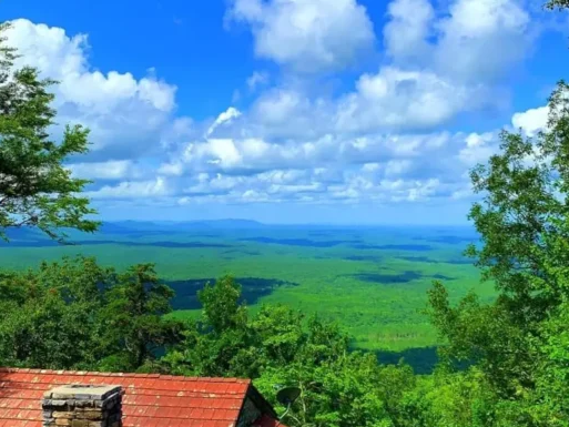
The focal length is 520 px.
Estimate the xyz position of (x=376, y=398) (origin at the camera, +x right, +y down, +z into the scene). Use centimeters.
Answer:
(362, 730, 2073)

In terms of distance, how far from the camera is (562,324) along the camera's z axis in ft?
49.2

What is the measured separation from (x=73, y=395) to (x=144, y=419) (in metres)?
2.72

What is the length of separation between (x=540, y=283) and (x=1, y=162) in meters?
18.5

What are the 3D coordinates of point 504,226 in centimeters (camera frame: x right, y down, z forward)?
(938, 57, 2269)

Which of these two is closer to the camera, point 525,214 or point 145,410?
point 145,410

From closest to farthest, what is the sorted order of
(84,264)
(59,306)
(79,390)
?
(79,390) → (59,306) → (84,264)

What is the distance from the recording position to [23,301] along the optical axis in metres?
33.2

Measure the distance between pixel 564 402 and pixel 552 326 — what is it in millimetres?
2079

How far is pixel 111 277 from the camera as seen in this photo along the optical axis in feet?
139

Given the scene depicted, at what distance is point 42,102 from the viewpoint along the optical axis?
18101mm

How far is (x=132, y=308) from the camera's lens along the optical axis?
35.6 m

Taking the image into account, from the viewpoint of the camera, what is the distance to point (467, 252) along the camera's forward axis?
939 inches

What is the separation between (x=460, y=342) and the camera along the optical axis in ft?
77.5

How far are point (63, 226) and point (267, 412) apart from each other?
948 centimetres

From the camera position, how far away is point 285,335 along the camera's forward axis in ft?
86.4

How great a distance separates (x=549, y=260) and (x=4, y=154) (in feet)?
59.9

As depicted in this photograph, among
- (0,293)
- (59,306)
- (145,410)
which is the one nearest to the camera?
(145,410)

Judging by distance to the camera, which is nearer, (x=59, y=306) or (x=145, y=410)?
(x=145, y=410)

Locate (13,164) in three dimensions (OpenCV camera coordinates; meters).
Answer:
(-8.77, -1.58, 16.62)

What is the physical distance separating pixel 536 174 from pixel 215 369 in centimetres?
1774

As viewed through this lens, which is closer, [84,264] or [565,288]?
[565,288]

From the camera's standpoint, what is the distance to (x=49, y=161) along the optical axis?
17524 millimetres
